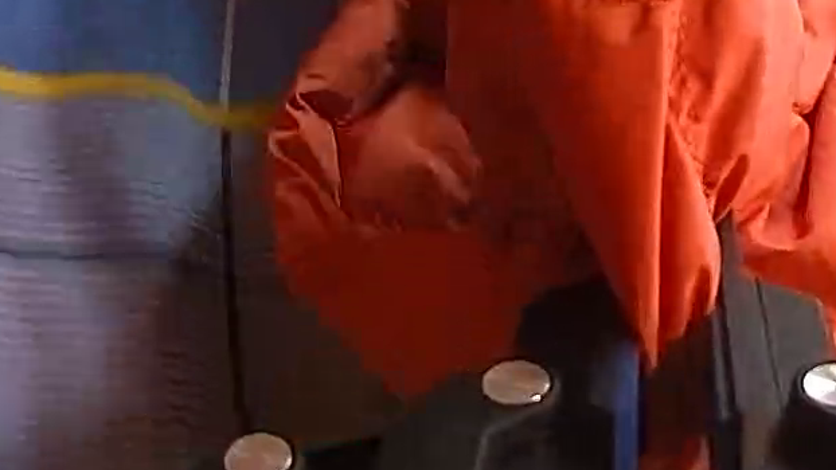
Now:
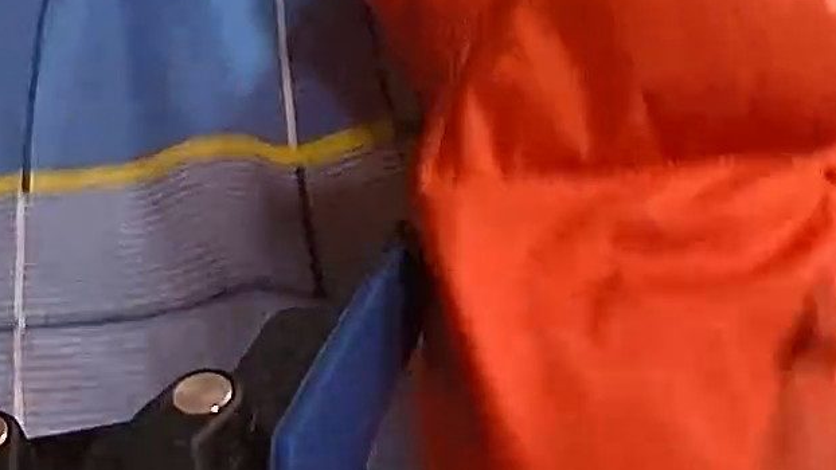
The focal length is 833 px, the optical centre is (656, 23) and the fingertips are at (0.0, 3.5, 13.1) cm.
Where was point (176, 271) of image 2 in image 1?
[69, 214]
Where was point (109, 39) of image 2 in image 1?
out of view
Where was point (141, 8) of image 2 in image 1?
out of view
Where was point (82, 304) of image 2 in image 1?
out of view
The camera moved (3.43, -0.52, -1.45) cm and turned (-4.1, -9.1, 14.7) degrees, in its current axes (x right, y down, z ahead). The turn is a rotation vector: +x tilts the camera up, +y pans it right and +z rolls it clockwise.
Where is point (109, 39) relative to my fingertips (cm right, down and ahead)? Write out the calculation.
In image 1: out of view, so can't triangulate
Estimated depth ≈ 23.8 cm
Right of the camera ≈ -18.5 cm
Down from the camera ≈ 0.5 cm
Offset = (right, down, depth) - fingertips = (-18.5, 0.5, 23.8) - (0.0, 3.5, 13.1) = (-18.5, -3.0, 10.7) cm
Between the fingers? no
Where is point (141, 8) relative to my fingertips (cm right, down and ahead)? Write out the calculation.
In image 1: out of view, so can't triangulate
Estimated depth ≈ 25.0 cm
Right of the camera ≈ -17.9 cm
Down from the camera ≈ -0.5 cm
Offset = (right, down, depth) - fingertips = (-17.9, -0.5, 25.0) - (0.0, 3.5, 13.1) = (-17.9, -4.0, 11.9) cm
Between the fingers? no
